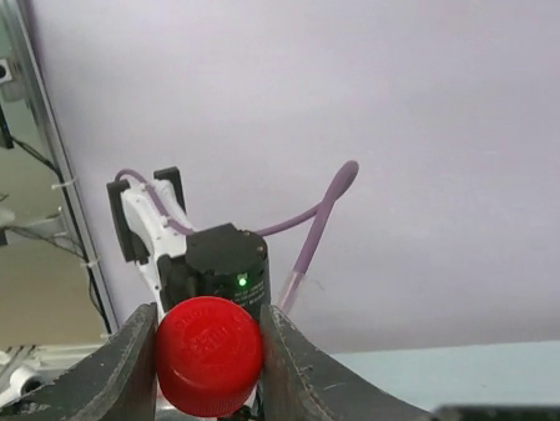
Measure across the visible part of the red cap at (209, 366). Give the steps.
Real size ~ 3.2 cm
Opposite edges: (209, 296), (209, 416)
Size in pixels = 416 - 296 = 120 px
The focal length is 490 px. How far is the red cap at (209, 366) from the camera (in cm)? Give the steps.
Depth = focal length * real size / size in pixels = 490 * 3.2 / 120 = 13.1 cm
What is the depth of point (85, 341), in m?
1.12
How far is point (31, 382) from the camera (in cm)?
90.7
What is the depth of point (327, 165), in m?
0.81
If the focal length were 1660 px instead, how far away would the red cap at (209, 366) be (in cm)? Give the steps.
Depth = focal length * real size / size in pixels = 1660 * 3.2 / 120 = 44.3 cm
